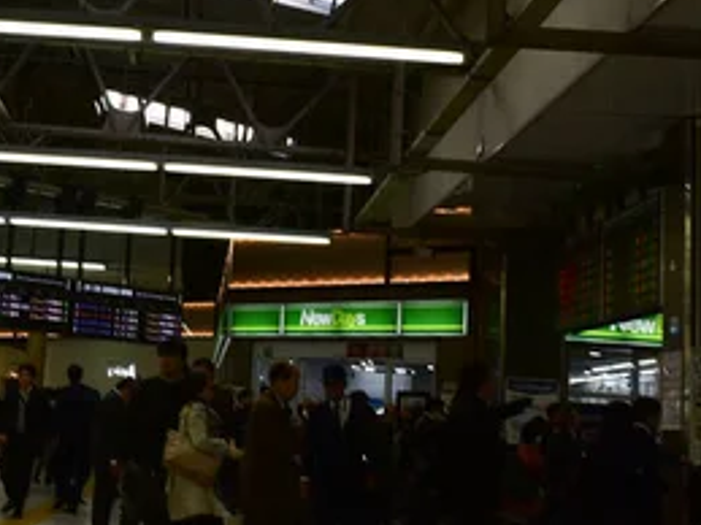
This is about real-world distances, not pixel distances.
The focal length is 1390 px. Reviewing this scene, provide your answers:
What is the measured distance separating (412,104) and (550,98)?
307 inches

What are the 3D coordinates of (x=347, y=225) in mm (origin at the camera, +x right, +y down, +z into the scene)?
(-40, -454, 17343)

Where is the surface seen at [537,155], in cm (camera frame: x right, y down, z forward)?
(157, -91, 1206)

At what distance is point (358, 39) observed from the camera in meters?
9.16

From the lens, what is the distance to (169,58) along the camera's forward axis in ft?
55.3

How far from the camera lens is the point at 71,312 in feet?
71.1

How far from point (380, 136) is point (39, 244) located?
11441 mm

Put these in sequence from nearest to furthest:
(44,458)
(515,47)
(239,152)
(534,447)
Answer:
1. (515,47)
2. (534,447)
3. (239,152)
4. (44,458)

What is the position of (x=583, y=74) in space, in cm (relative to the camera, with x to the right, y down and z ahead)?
(148, -121, 913)

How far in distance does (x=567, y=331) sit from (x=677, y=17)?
23.6ft

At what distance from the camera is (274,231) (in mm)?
18864

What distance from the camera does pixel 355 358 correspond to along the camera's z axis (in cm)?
2077

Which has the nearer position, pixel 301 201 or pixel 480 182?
pixel 480 182

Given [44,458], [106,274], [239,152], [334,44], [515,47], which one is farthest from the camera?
[106,274]

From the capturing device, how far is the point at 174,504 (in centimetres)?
887

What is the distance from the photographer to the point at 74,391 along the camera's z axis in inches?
604

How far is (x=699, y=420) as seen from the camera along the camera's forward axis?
1033 centimetres

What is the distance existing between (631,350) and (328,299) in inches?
240

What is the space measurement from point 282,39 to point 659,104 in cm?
276

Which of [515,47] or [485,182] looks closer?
[515,47]

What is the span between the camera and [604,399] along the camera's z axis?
16.6 m

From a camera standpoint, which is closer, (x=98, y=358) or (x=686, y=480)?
(x=686, y=480)

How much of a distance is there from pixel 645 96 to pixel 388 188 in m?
4.76
